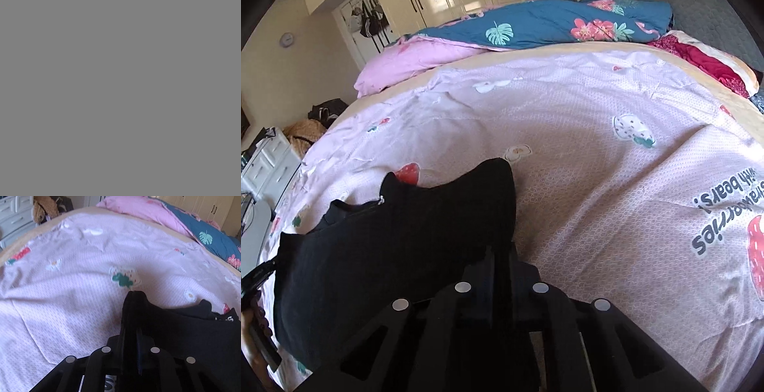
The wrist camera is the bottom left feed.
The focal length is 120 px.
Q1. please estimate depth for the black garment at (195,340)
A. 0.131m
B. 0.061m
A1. A

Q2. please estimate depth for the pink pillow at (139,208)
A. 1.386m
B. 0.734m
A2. B

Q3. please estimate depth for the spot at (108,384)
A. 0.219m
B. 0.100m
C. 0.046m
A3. B

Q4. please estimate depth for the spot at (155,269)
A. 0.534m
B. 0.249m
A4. B

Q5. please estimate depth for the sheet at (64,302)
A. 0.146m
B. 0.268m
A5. A

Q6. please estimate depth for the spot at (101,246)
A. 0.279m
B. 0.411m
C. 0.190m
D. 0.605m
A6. A

